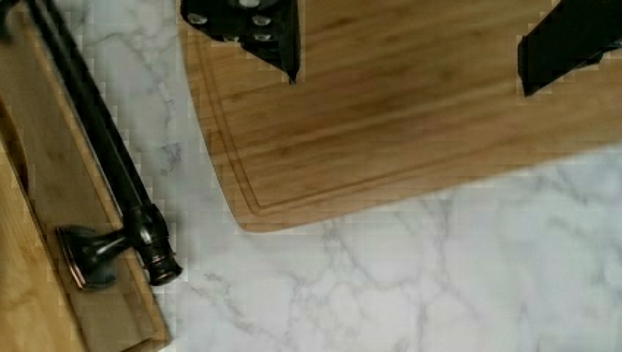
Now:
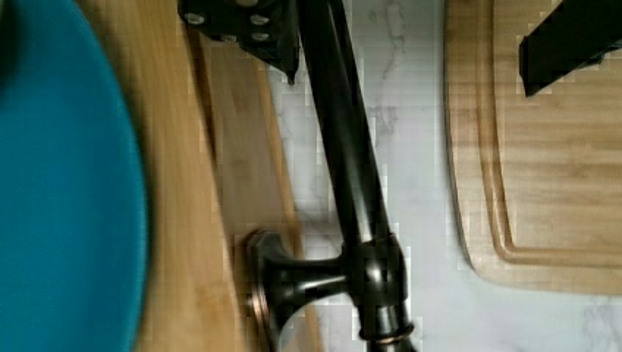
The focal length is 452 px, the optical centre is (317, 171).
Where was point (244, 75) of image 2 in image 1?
[60, 143]
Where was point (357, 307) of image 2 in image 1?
[137, 251]
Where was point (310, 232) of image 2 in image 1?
hidden
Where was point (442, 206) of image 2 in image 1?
[220, 196]
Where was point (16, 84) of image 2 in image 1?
out of view
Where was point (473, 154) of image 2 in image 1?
[224, 158]
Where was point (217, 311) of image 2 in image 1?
[35, 258]
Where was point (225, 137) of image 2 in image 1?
[38, 173]
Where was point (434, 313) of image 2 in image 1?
[232, 267]
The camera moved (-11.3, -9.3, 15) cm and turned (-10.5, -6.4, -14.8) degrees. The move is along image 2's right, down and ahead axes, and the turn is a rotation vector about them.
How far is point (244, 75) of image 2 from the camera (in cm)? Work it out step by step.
Same point in image 1: (60, 143)
Lens distortion: small
Without the rotation = (60, 143) rotated by (10.5, 6.4, 14.8) degrees = (140, 4)
Parallax in x = 140 - 244 = -104 px
Pixels from centre = 140 - 317 = -177 px
Depth = (focal length * move right - pixels from centre * move ahead) / parallax = (452 * (-11.3) - (-177) * 15) / (-104) = (-5107.6 - (-2655)) / (-104) = -2452.6 / (-104) = 23.6 cm
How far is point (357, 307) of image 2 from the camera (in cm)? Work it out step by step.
Same point in image 1: (137, 251)
Lens distortion: small
Without the rotation = (137, 251) rotated by (10.5, 6.4, 14.8) degrees = (191, 127)
Parallax in y = 127 - 307 = -180 px
Pixels from centre = 127 - 171 = -44 px
Depth = (focal length * move down - pixels from centre * move ahead) / parallax = (452 * (-9.3) - (-44) * 15) / (-180) = (-4203.6 - (-660)) / (-180) = -3543.6 / (-180) = 19.7 cm
